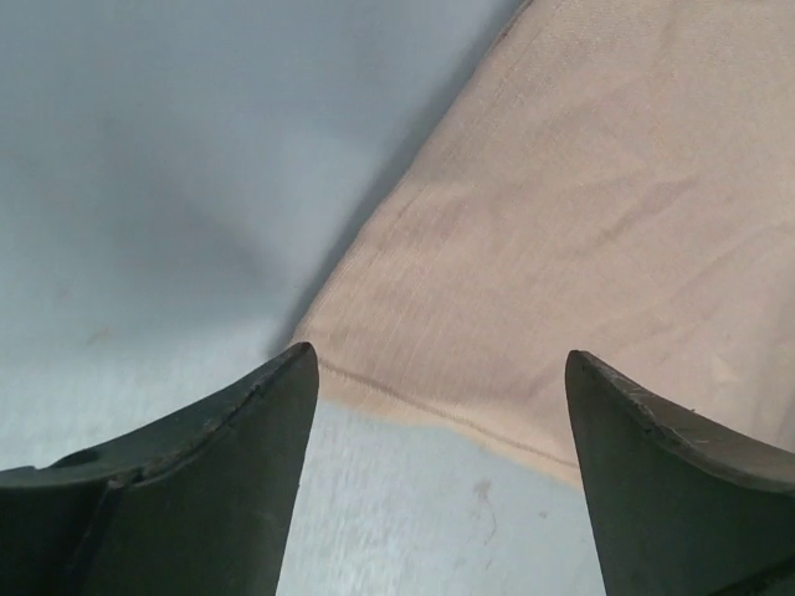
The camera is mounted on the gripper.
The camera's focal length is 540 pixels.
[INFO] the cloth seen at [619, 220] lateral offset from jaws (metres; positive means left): -0.078
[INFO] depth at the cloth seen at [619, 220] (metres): 0.232
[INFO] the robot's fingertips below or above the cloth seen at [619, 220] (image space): below
